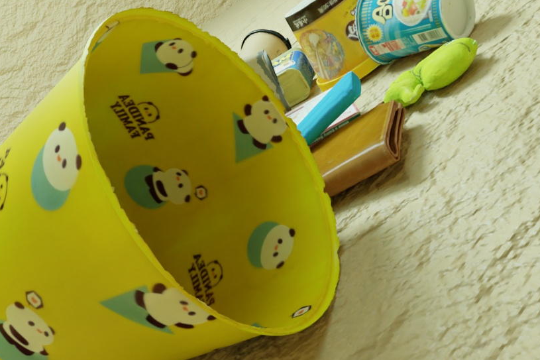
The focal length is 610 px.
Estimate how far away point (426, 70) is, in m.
0.59
